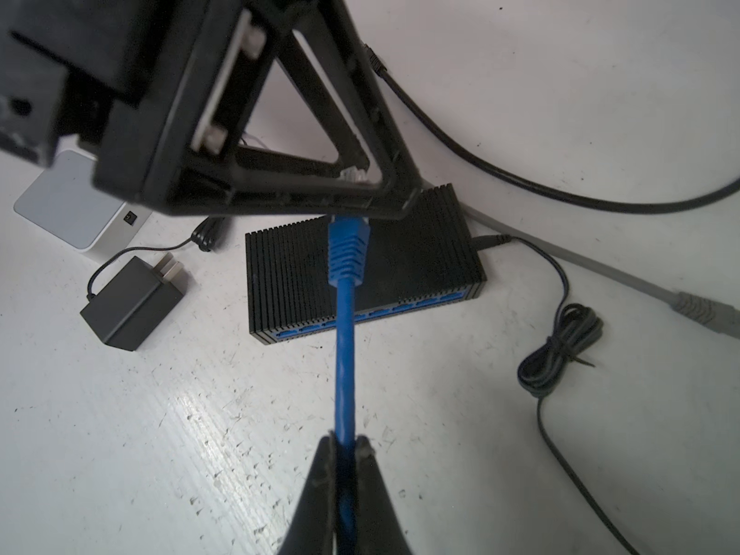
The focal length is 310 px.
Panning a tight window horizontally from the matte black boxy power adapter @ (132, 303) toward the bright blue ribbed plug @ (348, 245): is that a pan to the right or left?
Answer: right
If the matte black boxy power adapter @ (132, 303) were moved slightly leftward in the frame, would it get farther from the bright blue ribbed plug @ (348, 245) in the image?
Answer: yes
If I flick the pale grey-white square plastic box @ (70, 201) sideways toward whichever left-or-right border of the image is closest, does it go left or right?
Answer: left
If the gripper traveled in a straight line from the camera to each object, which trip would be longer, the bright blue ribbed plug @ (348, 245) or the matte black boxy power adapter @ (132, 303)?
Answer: the matte black boxy power adapter
